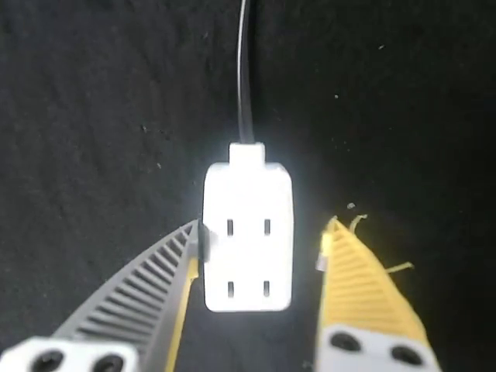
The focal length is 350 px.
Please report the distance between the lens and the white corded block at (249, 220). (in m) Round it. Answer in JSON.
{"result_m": 0.12}
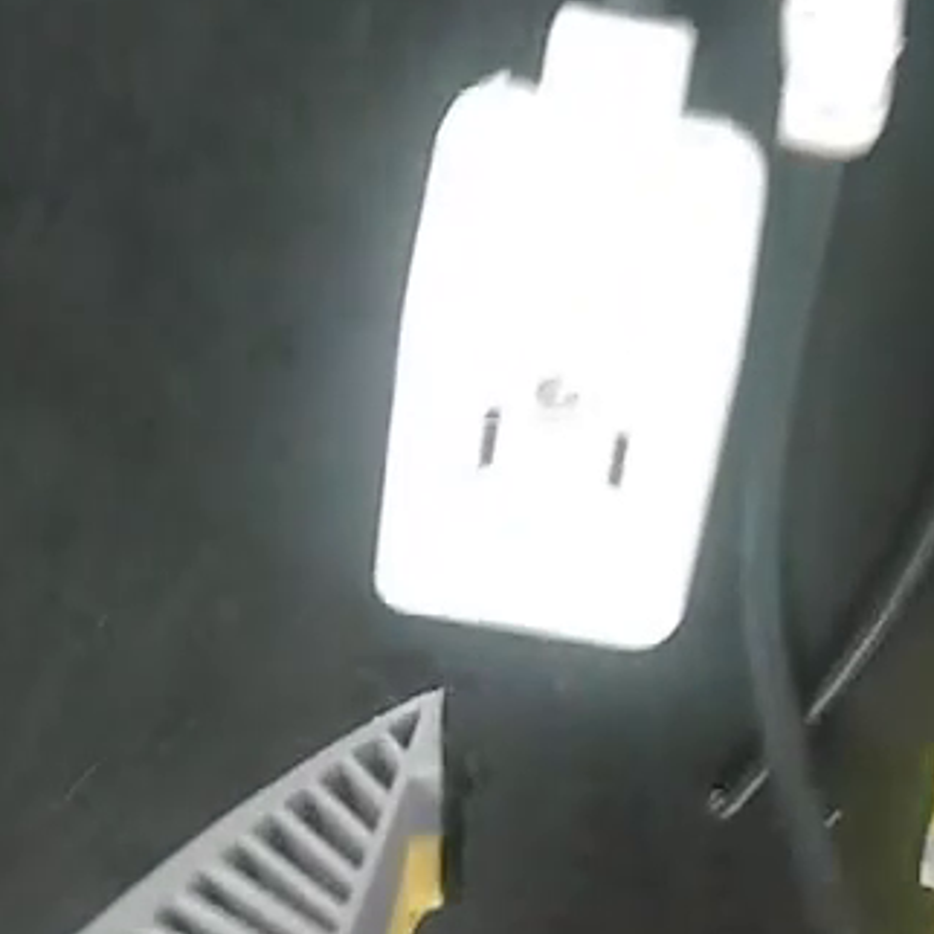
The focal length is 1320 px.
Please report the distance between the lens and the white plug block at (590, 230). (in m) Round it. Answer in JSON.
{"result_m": 0.11}
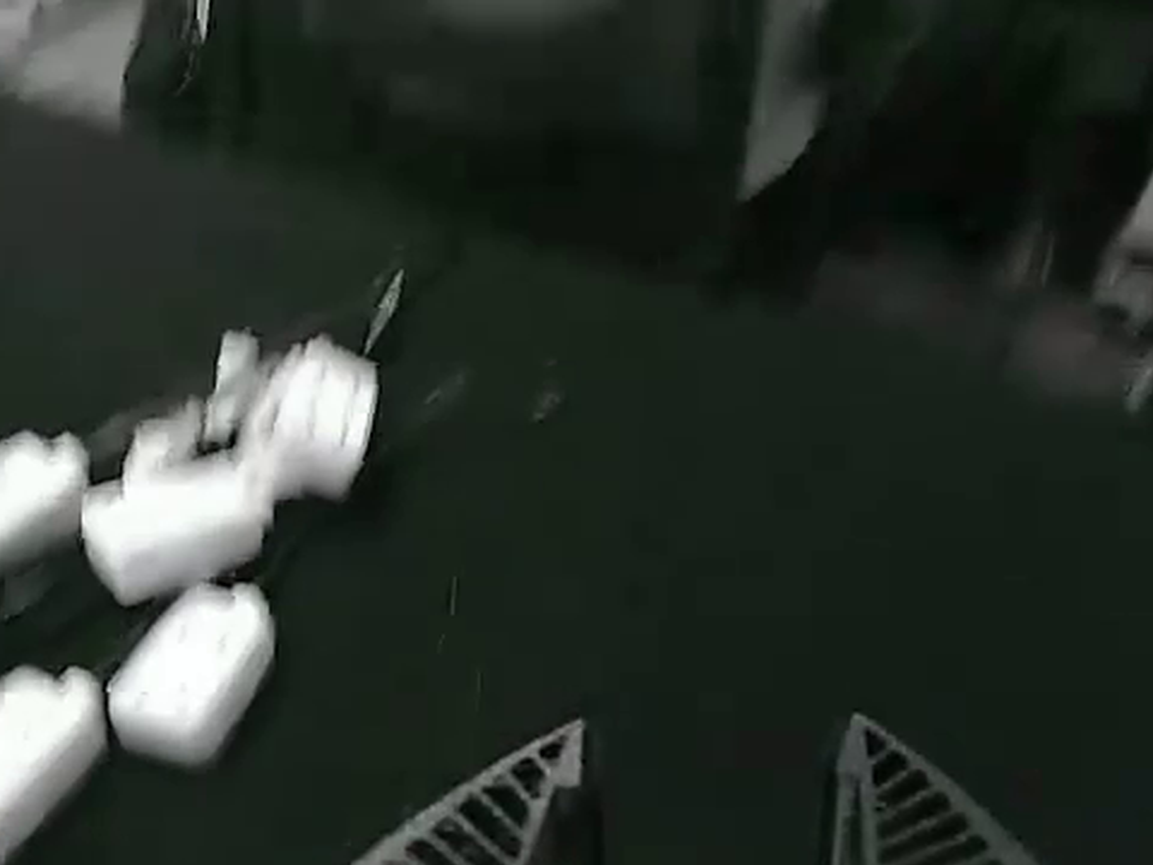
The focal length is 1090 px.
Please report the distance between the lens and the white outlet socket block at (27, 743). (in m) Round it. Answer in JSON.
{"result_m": 0.31}
